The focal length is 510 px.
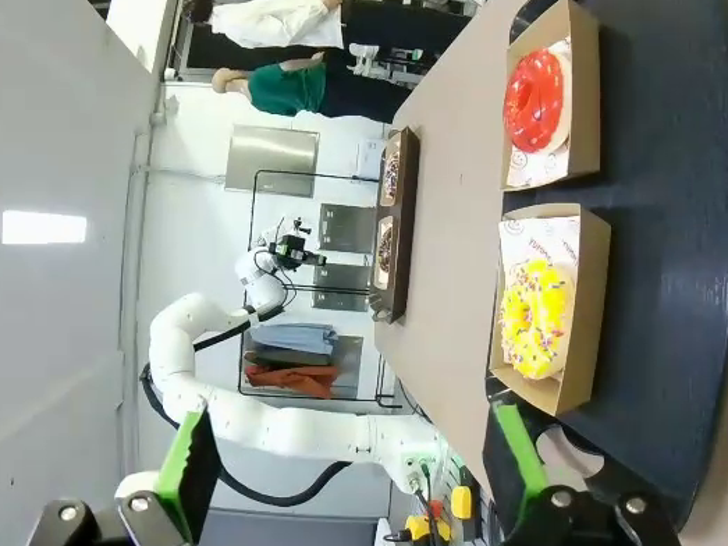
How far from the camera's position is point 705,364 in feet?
0.736

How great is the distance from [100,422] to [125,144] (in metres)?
2.297

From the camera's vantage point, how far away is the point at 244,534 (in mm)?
4081

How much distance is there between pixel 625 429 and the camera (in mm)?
285

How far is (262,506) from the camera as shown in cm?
412.4

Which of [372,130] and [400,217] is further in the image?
[372,130]

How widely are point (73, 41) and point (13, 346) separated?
1.889 m

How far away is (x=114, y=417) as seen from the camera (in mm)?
3906

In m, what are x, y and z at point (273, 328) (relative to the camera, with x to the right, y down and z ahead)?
(-0.788, 0.480, 4.346)

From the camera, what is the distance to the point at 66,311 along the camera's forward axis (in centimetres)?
297.5

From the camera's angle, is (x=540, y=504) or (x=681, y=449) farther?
(x=681, y=449)

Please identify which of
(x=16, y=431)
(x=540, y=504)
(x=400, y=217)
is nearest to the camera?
(x=540, y=504)

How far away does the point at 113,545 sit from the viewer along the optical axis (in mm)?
85

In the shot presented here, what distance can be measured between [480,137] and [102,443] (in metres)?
4.106

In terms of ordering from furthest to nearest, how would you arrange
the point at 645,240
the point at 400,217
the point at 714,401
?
the point at 400,217
the point at 645,240
the point at 714,401

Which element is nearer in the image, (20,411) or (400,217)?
(400,217)

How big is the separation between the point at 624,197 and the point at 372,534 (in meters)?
4.583

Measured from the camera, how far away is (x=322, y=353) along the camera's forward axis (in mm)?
4265

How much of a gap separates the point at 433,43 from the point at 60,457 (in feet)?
11.507

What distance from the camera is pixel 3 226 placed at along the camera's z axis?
2161 mm

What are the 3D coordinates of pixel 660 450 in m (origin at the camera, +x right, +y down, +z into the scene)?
(0.174, 0.103, 0.248)

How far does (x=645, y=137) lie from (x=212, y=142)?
4476mm

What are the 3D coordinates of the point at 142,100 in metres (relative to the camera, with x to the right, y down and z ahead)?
(-1.920, -1.510, 3.950)
